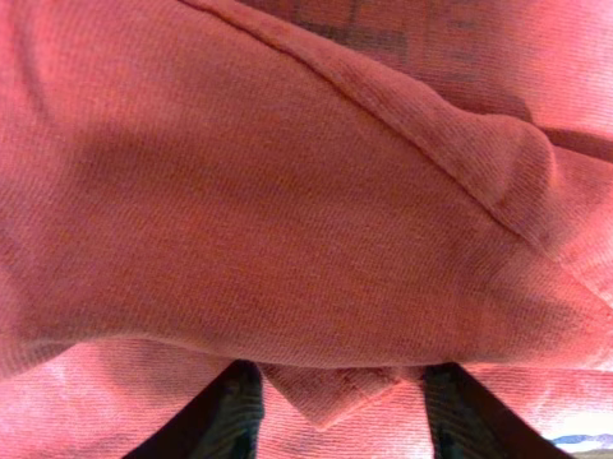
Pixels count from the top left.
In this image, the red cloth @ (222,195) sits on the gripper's left.
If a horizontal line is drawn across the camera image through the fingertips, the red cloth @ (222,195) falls above it.
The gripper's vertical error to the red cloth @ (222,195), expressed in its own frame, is 4.2 cm up.
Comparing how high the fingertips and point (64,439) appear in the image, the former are higher.
